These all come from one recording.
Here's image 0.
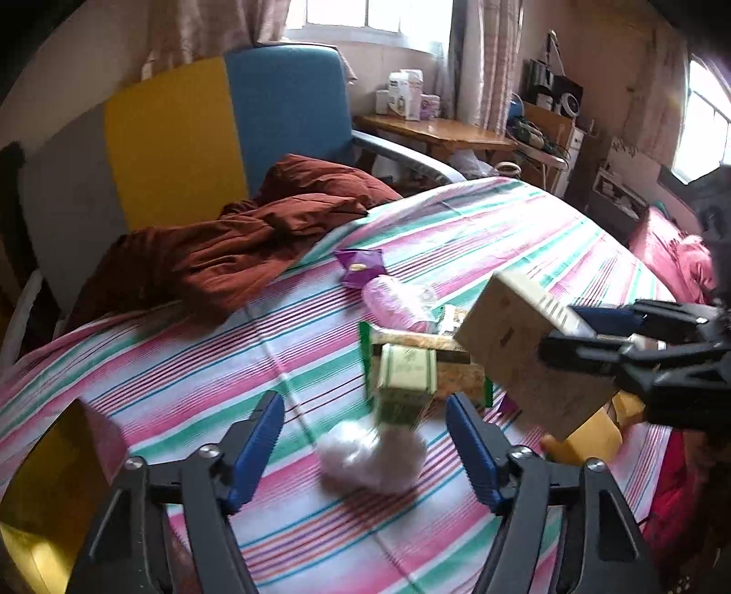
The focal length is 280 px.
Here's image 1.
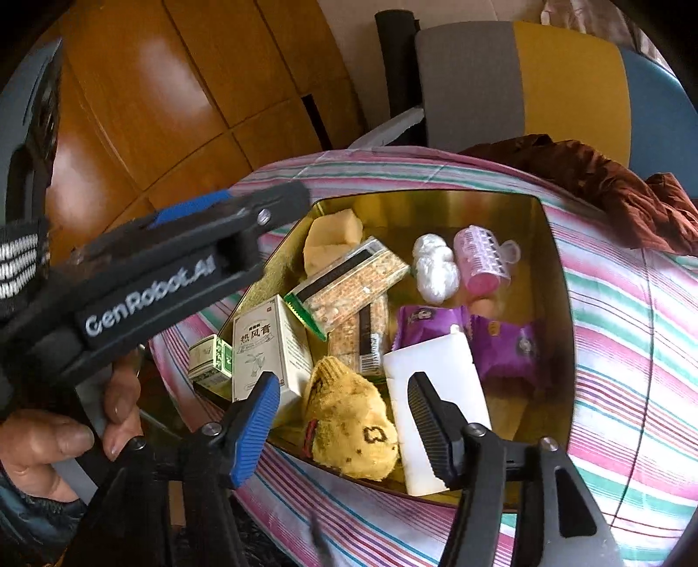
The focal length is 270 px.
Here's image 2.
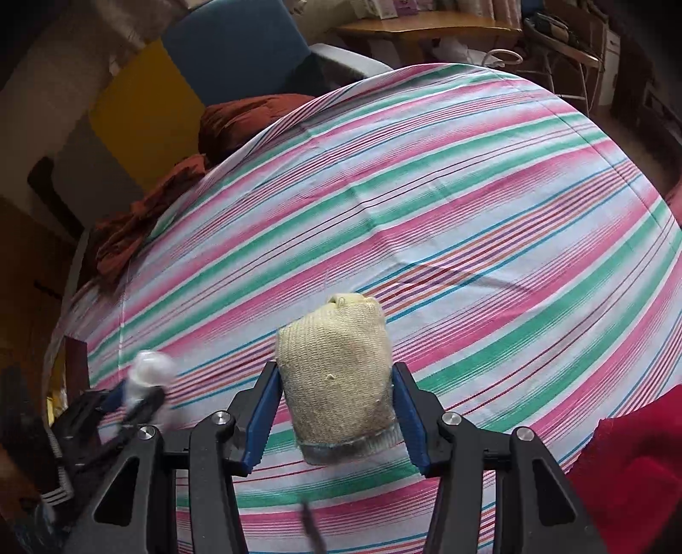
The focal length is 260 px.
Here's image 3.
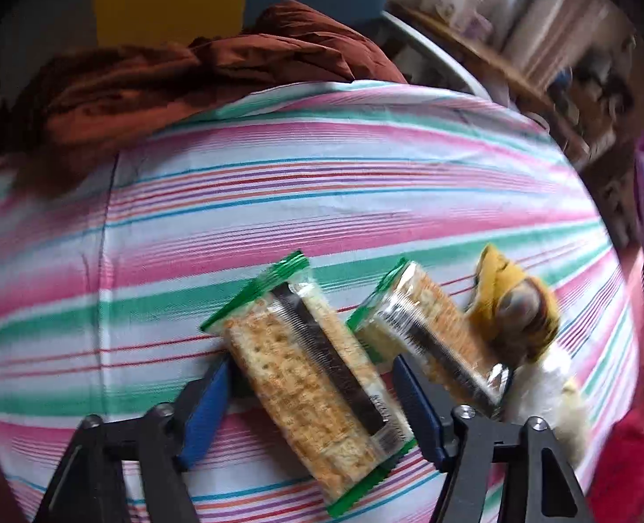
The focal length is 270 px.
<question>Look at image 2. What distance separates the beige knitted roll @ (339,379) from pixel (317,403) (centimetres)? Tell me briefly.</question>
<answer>Somewhere around 1.3cm.</answer>
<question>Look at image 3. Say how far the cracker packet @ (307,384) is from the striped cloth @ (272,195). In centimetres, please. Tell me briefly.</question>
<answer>Approximately 11.4cm.</answer>
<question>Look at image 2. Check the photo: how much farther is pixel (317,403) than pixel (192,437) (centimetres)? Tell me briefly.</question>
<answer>Depth difference is 3.5cm.</answer>
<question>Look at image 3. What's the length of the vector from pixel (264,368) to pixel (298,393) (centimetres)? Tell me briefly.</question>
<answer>Best guess: 1.7cm.</answer>
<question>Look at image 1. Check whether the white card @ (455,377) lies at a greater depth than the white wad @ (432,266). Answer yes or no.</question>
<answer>no</answer>
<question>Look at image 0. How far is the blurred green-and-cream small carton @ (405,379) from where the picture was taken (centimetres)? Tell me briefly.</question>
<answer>It's 14.8cm away.</answer>
